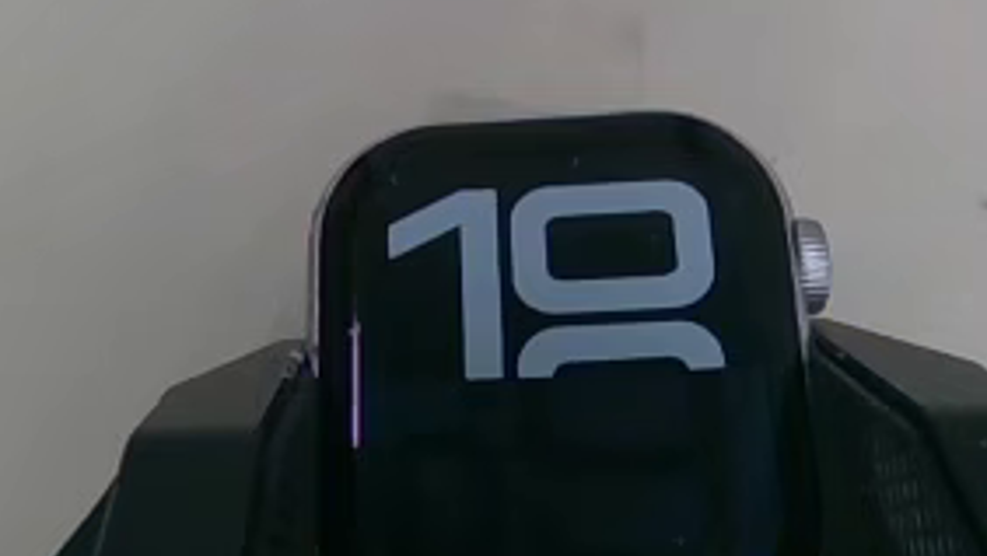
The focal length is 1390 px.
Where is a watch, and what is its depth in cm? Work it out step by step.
Location: (565, 305)
Opposite edges: (320, 391), (806, 391)
Span in the image = 806 − 320 = 486 px
Actual span ≈ 3.2 cm
Depth = focal length × actual span / span in the image = 1390 × 3.2 / 486 = 9.2 cm
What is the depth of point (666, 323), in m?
0.093
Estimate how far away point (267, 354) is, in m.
0.099
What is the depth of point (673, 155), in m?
0.098
